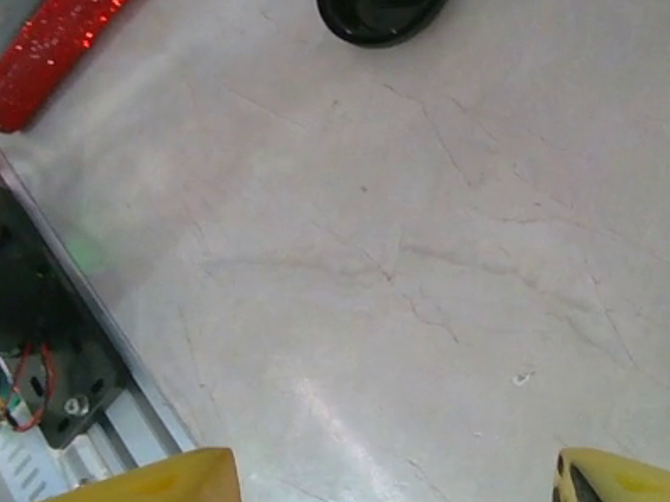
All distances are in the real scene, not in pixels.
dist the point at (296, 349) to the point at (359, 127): 134 millimeters.
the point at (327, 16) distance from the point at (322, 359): 200 millimeters.
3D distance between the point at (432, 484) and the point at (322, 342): 96 millimeters.
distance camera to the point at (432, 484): 335 millimeters.
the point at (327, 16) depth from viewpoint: 391 millimeters.
